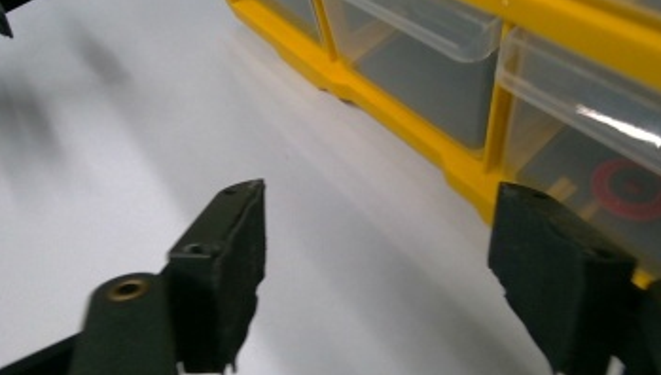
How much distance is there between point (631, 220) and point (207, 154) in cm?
23.0

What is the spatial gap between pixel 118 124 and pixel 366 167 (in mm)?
198

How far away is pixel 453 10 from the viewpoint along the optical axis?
0.443 ft

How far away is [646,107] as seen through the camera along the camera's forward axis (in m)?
0.10

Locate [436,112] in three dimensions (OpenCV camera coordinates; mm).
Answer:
(51, -36, 197)

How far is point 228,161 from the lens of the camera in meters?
0.26

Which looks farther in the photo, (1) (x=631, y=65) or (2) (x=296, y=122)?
(2) (x=296, y=122)

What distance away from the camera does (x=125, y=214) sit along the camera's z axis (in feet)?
0.85

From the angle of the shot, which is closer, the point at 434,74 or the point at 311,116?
the point at 434,74

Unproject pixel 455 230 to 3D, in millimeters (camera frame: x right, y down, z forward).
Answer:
(62, 21, 203)

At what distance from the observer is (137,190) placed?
268 millimetres

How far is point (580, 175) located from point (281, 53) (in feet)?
0.71

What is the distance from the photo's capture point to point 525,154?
0.549ft

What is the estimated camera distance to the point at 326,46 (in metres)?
0.25

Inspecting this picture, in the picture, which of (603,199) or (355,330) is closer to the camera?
(603,199)

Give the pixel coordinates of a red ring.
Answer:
[631, 186]

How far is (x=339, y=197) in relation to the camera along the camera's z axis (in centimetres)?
22.9

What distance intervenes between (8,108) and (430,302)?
383 millimetres
